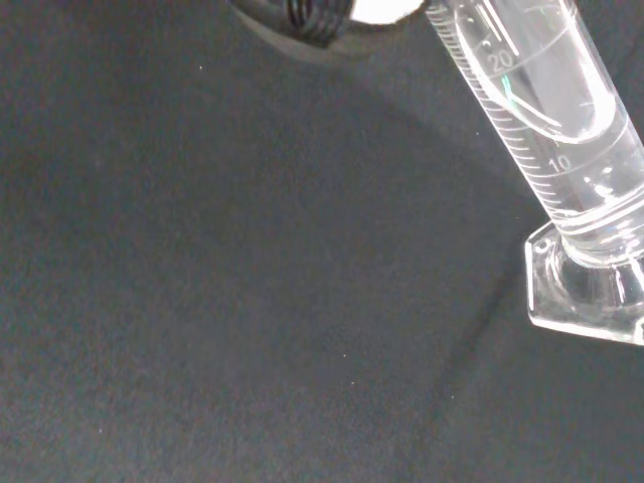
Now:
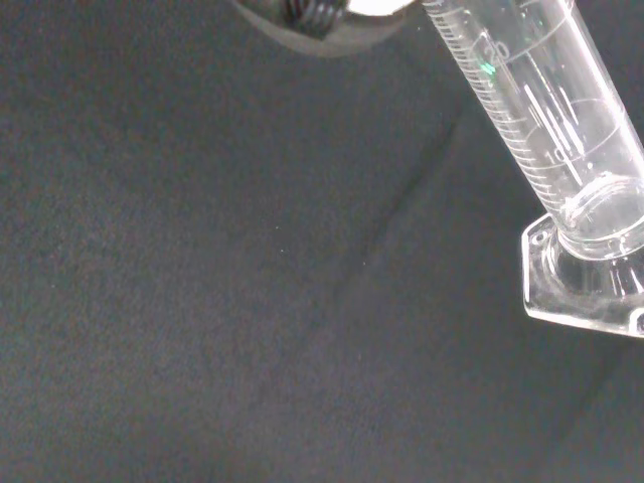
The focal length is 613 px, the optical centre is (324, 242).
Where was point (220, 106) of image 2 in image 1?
[274, 221]
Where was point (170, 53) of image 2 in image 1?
[221, 173]
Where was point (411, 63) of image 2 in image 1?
[476, 166]
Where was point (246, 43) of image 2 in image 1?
[297, 158]
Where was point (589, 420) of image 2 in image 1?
out of view
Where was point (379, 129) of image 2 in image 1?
[451, 237]
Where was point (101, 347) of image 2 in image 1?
out of view
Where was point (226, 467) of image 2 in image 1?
out of view
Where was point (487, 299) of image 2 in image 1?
[622, 443]
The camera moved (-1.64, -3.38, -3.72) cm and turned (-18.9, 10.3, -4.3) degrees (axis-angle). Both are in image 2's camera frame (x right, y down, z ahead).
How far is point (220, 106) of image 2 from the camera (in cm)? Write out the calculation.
Match in image 1: (274, 221)
Lens distortion: small
Corrected for the turn = (274, 221) rotated by (18.9, -10.3, 4.3) degrees = (161, -5)
Disparity in y = -5 - 106 = -111 px
Pixels from centre = -5 - 242 = -247 px
Depth = (focal length * move down - pixels from centre * move ahead) / disparity = (613 * (-3.38) - (-247) * (-3.72)) / (-111) = (-2071.94 - 918.84) / (-111) = -2990.78 / (-111) = 26.9 cm
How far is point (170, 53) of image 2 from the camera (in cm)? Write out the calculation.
Match in image 1: (221, 173)
Lens distortion: small
Corrected for the turn = (221, 173) rotated by (18.9, -10.3, 4.3) degrees = (99, -72)
Disparity in y = -72 - 53 = -125 px
Pixels from centre = -72 - 242 = -314 px
Depth = (focal length * move down - pixels from centre * move ahead) / disparity = (613 * (-3.38) - (-314) * (-3.72)) / (-125) = (-2071.94 - 1168.08) / (-125) = -3240.02 / (-125) = 25.9 cm
